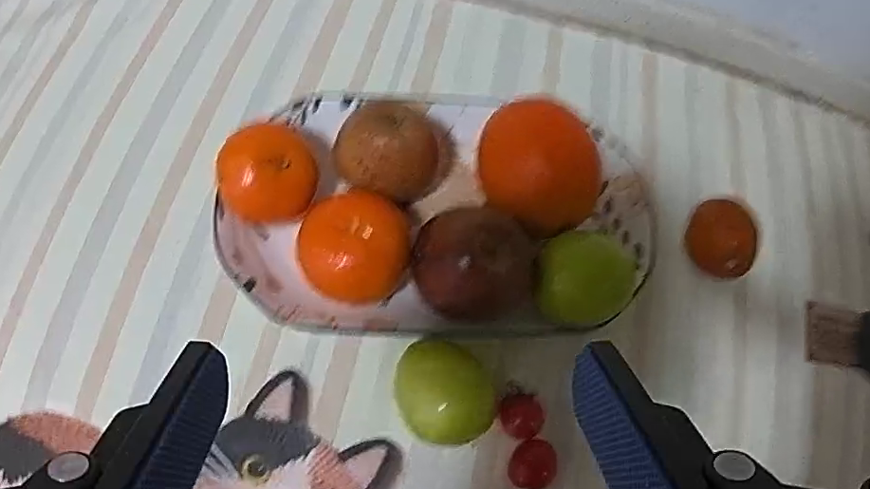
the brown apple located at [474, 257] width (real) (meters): 0.067
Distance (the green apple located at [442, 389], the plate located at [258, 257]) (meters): 0.136
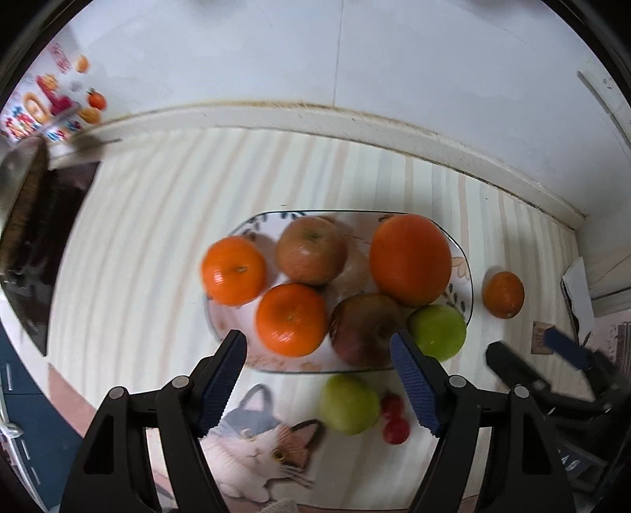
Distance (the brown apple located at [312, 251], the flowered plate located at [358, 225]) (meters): 0.083
